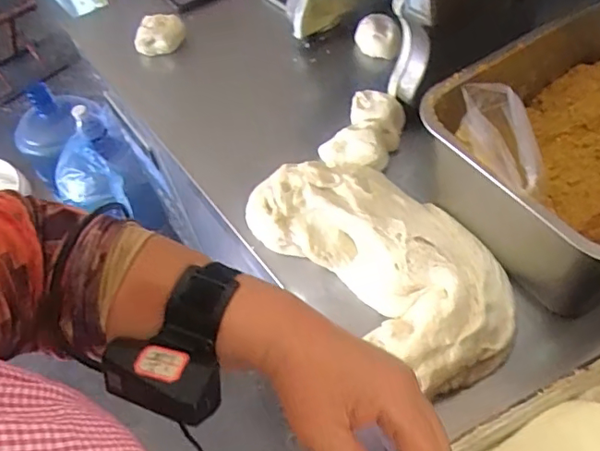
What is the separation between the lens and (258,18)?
928 mm

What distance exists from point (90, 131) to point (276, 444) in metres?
0.85

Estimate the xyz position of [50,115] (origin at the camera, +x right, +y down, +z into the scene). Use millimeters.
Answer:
(-638, -284, 1385)

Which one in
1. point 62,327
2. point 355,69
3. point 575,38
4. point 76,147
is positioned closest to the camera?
point 62,327

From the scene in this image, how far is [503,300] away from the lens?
54.2cm

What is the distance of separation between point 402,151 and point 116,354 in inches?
19.25

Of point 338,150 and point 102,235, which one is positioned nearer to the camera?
point 102,235

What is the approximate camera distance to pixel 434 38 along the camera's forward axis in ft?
2.03

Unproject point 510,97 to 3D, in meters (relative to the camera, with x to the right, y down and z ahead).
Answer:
(0.175, -0.106, 0.428)

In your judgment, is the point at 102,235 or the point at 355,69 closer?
the point at 102,235

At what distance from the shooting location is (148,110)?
965 millimetres

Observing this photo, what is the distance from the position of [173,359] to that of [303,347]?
0.250 ft

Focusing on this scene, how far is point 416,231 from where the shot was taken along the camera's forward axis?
1.872 ft

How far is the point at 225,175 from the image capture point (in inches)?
39.74

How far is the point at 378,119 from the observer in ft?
2.30

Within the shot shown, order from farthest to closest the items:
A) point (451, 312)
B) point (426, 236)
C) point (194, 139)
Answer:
point (194, 139)
point (426, 236)
point (451, 312)

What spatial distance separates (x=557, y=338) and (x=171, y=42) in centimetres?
70.1

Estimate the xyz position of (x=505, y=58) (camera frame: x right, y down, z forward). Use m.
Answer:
(0.230, -0.186, 0.577)

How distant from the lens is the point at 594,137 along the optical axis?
0.62 metres

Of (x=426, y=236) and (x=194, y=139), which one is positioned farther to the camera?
(x=194, y=139)

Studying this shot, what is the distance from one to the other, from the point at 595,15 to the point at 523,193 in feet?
1.03

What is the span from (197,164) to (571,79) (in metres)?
0.65

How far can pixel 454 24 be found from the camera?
0.63m
